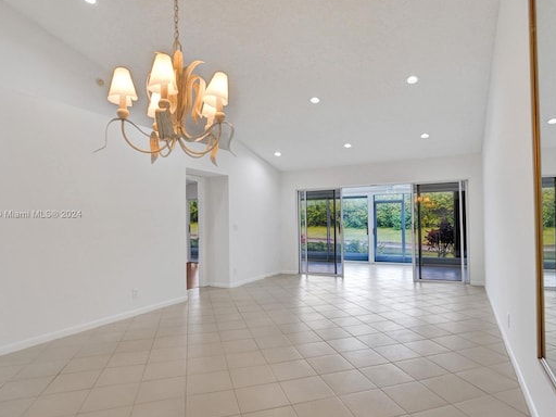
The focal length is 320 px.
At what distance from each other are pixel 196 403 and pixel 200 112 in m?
2.53

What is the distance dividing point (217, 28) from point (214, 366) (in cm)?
377

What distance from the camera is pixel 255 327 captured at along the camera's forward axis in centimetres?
411

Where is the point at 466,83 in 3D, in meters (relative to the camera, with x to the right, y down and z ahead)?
(2.60, -1.72, 4.27)

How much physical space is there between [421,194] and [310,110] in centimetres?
340

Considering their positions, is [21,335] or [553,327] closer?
[553,327]

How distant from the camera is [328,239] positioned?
794cm

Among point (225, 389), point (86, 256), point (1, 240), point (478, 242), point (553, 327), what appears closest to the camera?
point (553, 327)

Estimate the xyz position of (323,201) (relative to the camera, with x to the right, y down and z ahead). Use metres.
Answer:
(1.17, -0.17, 8.07)

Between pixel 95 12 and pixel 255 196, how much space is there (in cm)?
450

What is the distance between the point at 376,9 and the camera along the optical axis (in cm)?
333

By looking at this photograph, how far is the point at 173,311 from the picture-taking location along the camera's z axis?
196 inches

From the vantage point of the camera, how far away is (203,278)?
6885 millimetres

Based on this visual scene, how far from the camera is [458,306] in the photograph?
480 cm

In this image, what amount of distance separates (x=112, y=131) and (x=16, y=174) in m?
1.32

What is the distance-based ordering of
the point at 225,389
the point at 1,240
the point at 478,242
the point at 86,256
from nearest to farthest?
the point at 225,389, the point at 1,240, the point at 86,256, the point at 478,242

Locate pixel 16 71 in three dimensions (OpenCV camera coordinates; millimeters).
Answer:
(-3120, -1641, 3940)

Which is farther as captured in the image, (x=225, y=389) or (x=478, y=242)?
(x=478, y=242)

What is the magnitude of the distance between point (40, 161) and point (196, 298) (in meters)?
3.25

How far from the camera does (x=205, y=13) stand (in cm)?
365

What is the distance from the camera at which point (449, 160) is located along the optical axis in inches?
260

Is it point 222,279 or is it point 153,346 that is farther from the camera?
point 222,279

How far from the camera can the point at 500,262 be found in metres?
3.50
